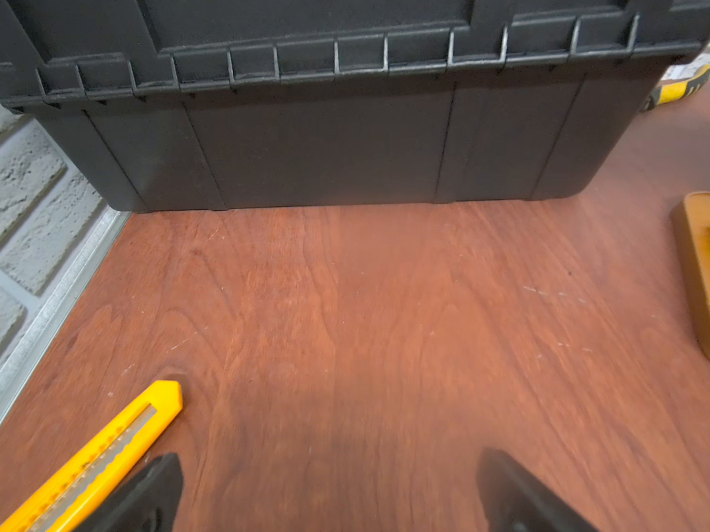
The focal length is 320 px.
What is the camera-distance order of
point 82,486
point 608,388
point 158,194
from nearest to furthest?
point 82,486, point 608,388, point 158,194

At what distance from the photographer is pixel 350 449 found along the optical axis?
0.518 feet

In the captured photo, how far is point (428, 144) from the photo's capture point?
221 millimetres

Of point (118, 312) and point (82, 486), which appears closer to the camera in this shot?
point (82, 486)

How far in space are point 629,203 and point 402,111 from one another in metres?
0.192

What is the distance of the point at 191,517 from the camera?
14.1 centimetres

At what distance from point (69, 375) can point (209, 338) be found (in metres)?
0.091

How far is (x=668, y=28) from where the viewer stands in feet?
0.554

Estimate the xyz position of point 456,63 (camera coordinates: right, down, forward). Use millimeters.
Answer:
(51, -96, 172)

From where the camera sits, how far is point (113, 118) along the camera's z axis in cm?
20.4

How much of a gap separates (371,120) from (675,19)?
146 millimetres

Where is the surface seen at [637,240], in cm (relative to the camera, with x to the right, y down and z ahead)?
(19.4, -1.6, 23.7)

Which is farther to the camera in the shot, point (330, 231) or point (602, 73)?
point (330, 231)

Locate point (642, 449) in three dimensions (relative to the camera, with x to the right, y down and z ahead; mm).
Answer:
(134, 81, 157)

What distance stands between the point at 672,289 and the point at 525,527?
212 millimetres

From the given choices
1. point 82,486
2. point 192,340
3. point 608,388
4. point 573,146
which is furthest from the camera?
point 573,146

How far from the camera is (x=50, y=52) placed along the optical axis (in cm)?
17.9

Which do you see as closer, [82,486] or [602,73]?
[82,486]

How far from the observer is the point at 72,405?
6.96 inches

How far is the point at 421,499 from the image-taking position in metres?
0.144

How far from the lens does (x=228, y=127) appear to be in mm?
210

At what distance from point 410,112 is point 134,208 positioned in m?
0.240

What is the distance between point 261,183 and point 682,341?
281mm
